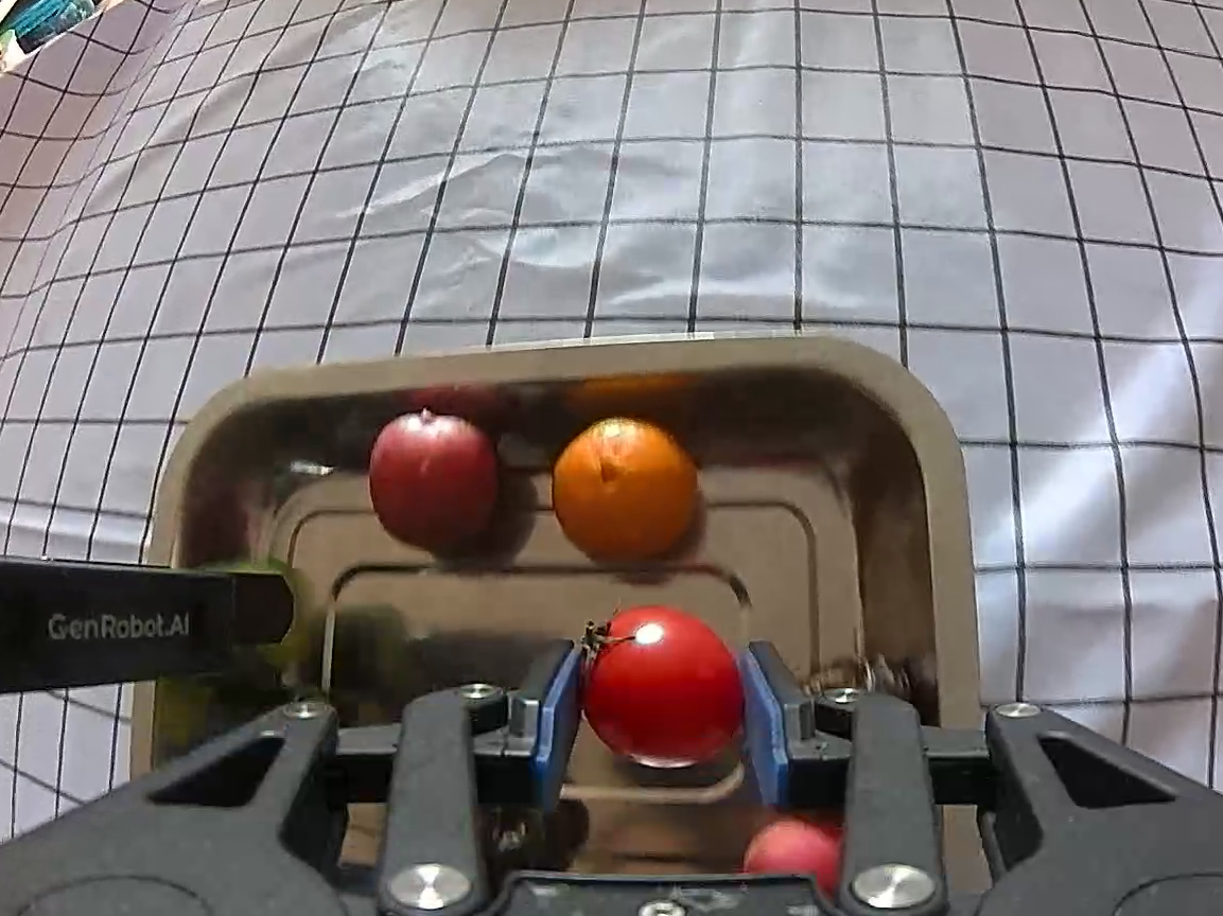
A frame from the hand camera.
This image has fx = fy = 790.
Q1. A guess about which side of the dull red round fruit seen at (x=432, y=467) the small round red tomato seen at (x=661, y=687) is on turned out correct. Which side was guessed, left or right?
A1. right

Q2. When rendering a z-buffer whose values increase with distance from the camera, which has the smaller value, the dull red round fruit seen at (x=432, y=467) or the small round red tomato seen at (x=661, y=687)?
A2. the small round red tomato

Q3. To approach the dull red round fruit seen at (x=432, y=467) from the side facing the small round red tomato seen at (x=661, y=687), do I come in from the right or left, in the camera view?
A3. right

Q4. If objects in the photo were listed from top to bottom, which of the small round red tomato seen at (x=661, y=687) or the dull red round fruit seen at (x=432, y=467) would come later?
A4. the small round red tomato

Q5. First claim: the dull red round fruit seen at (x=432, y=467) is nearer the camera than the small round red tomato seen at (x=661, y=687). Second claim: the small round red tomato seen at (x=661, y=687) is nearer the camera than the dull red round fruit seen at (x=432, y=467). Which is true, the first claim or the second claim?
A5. the second claim

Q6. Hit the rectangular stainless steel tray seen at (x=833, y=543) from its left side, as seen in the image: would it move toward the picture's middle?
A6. no

